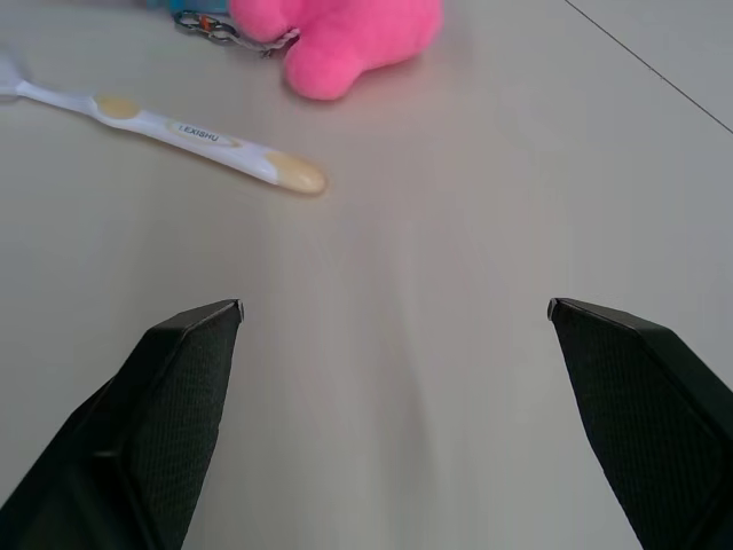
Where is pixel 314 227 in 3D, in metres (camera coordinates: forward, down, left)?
(0.217, -0.022, 0.022)

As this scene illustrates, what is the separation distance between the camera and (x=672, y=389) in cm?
6.4

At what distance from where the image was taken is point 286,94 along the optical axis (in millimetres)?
254

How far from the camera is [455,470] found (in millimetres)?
167

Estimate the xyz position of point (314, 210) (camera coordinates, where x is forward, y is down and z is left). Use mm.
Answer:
(221, -31, 22)

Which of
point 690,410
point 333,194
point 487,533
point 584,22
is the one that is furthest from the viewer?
point 584,22

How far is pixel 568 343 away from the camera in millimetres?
96

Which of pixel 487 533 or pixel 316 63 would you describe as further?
pixel 316 63

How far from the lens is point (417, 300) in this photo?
7.90 inches

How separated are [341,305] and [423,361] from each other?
4.2 centimetres

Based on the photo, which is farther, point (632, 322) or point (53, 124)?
point (53, 124)

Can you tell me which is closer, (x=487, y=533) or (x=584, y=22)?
(x=487, y=533)

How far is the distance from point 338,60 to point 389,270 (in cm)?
11.3

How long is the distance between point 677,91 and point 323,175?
244mm

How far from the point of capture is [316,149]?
23.8 cm

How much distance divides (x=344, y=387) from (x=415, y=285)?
56 mm

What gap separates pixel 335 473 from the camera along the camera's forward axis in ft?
0.54

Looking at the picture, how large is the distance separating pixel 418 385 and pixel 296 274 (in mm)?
72

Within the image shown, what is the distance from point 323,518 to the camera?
0.16 meters

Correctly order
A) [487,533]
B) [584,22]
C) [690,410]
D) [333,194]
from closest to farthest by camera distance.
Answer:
[690,410] → [487,533] → [333,194] → [584,22]

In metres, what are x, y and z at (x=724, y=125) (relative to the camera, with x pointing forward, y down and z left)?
(0.279, -0.093, -0.227)

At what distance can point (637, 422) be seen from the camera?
0.235 feet

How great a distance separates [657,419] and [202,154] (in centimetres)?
21.2
